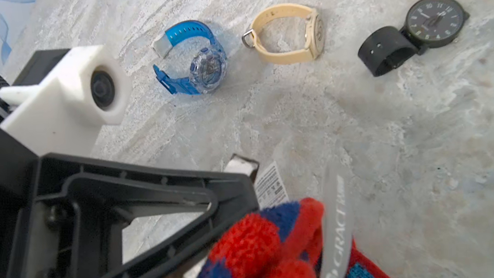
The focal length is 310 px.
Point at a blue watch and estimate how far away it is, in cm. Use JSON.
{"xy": [202, 81], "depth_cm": 29.5}
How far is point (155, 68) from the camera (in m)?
0.325
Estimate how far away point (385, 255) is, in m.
0.221
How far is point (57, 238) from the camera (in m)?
0.108
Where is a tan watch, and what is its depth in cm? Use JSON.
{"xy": [288, 9], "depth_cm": 28.8}
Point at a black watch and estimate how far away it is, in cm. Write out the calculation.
Pixel: (436, 15)
Edge pixels: (368, 68), (459, 4)
Apparent size = sqrt((459 - 368)**2 + (68 - 4)**2) = 111 px
Physical size ~ 8.6 cm
Depth = focal length * physical size / apparent size = 310 * 8.6 / 111 = 24.0 cm
